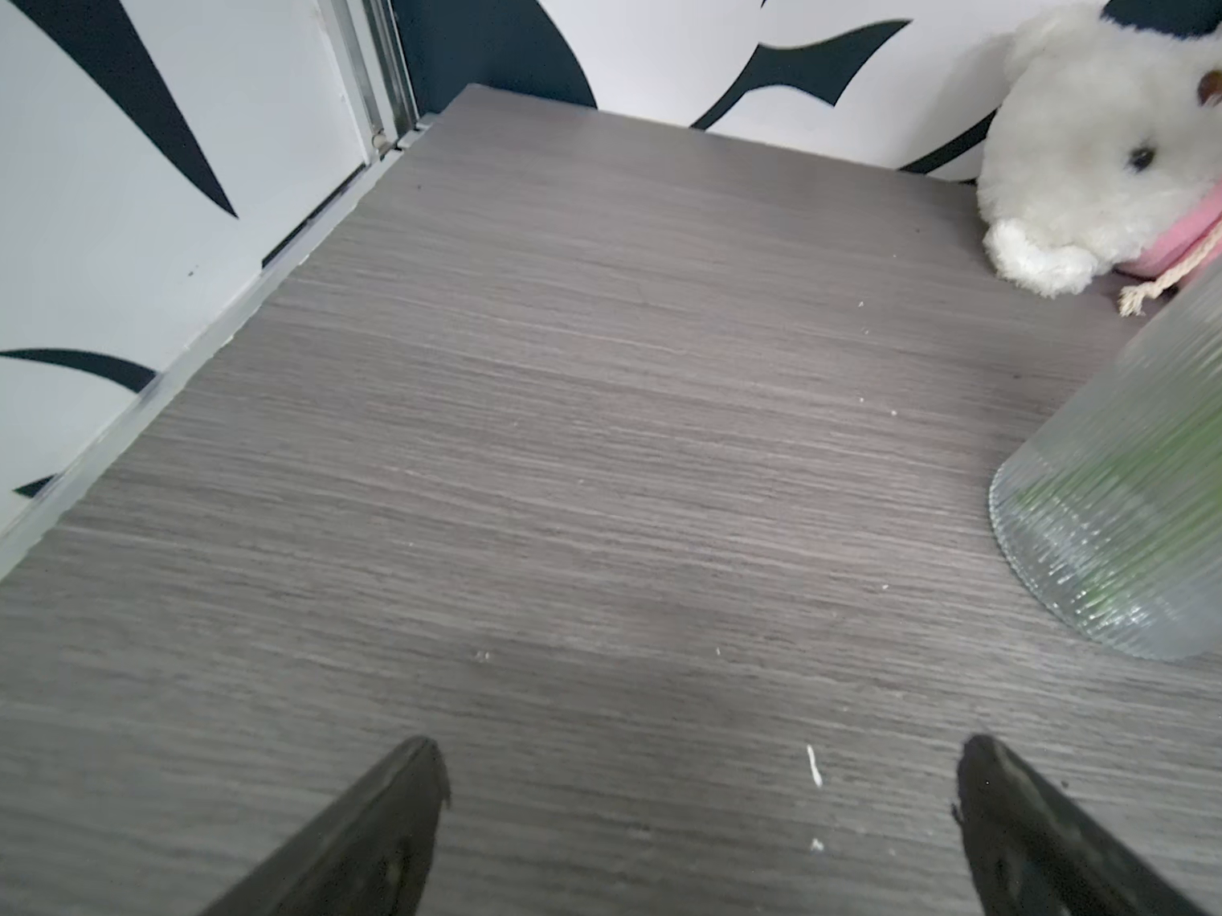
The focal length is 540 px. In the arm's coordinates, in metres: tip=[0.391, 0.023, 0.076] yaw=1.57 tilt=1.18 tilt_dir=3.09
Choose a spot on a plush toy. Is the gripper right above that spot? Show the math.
Plush toy: pixel (1154, 135)
Going straight down, the gripper lands at: (661, 831)
Gap right in the image ≈ 0.226 m
Gap up in the image ≈ 0.263 m
Image right, in the arm's axes = (cos(yaw), sin(yaw)) = (cos(1.57), sin(1.57)) = (0.001, 1.000)
Image up, in the arm's axes = (-sin(yaw), cos(yaw)) = (-1.000, 0.001)
Move = gap right × image right + gap up × image up = 0.226 × (0.001, 1.000) + 0.263 × (-1.000, 0.001) = (-0.263, 0.226) m
New position = tip + move = (0.391, 0.023) + (-0.263, 0.226) = (0.128, 0.249) m
Length of the move = √((-0.263)² + 0.226²) = 0.347 m
Lined up (within 0.02 m)? 0.347 ≥ 0.02, so no
